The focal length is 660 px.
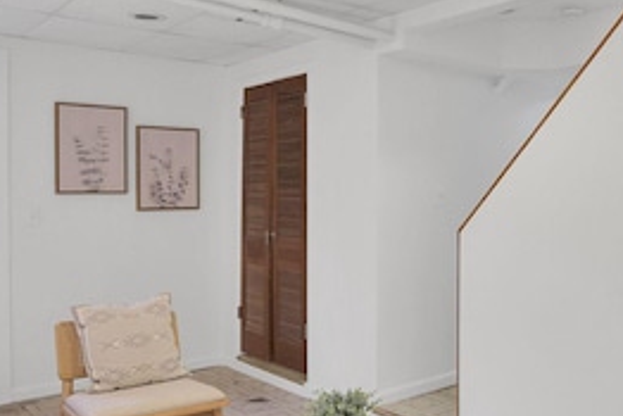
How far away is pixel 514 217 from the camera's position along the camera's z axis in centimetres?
303

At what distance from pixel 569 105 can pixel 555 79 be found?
1.94m

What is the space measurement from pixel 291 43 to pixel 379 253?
63.1 inches

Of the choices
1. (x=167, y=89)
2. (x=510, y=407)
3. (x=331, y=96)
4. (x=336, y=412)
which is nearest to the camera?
(x=336, y=412)

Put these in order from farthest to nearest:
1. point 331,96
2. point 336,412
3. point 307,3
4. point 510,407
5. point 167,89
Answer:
point 167,89 → point 331,96 → point 307,3 → point 510,407 → point 336,412

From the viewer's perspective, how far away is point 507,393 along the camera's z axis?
3072 mm

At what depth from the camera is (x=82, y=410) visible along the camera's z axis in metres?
3.04

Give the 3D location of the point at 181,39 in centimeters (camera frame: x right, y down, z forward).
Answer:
(-79, -109, 456)

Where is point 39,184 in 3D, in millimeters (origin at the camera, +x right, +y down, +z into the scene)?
(-1717, -155, 4802)

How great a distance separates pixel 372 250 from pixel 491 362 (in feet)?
3.56

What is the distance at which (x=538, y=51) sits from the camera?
4.06m

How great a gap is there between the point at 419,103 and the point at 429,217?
728mm

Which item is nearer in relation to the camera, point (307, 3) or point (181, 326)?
point (307, 3)

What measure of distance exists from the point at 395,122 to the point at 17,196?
2.50 m

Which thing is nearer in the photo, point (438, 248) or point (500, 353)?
point (500, 353)

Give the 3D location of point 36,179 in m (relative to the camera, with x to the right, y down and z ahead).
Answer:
(-1.73, -0.19, 4.79)

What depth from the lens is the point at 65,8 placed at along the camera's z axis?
394 cm

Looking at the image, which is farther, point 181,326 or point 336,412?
point 181,326

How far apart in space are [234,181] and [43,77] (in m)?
1.42

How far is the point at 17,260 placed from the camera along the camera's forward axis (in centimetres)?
475

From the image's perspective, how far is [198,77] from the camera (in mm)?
5371

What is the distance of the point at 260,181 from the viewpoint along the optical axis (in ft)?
16.3

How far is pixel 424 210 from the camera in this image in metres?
4.18
